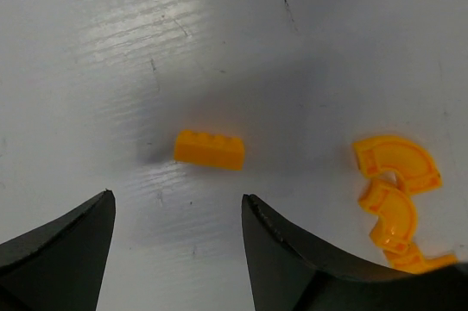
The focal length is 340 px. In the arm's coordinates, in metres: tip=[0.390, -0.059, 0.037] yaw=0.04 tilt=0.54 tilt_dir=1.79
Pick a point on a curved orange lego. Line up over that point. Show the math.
Curved orange lego: pixel (384, 152)
Where the gripper would land: (185, 174)
Gap right in the picture ≈ 0.094 m
Gap up in the picture ≈ 0.018 m
Picture right, in the arm's axes = (cos(yaw), sin(yaw)) = (cos(0.04), sin(0.04)) = (0.999, 0.040)
Picture up, in the arm's axes = (-sin(yaw), cos(yaw)) = (-0.040, 0.999)
Move = gap right * picture right + gap up * picture up = 0.094 * (0.999, 0.040) + 0.018 * (-0.040, 0.999) = (0.093, 0.022) m
Goal = tip + move = (0.390, -0.059) + (0.093, 0.022) = (0.483, -0.037) m
Distance to move = sqrt(0.093^2 + 0.022^2) = 0.096 m
Lined up already (within 0.02 m)? 0.096 >= 0.02, so no
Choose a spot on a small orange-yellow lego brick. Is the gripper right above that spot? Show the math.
Small orange-yellow lego brick: pixel (219, 152)
Where the gripper would land: (185, 174)
Gap right in the picture ≈ 0.018 m
Gap up in the picture ≈ 0.017 m
Picture right, in the arm's axes = (cos(yaw), sin(yaw)) = (cos(0.04), sin(0.04)) = (0.999, 0.040)
Picture up, in the arm's axes = (-sin(yaw), cos(yaw)) = (-0.040, 0.999)
Move = gap right * picture right + gap up * picture up = 0.018 * (0.999, 0.040) + 0.017 * (-0.040, 0.999) = (0.017, 0.018) m
Goal = tip + move = (0.390, -0.059) + (0.017, 0.018) = (0.407, -0.041) m
Distance to move = sqrt(0.017^2 + 0.018^2) = 0.025 m
Lined up (within 0.02 m)? 0.025 >= 0.02, so no
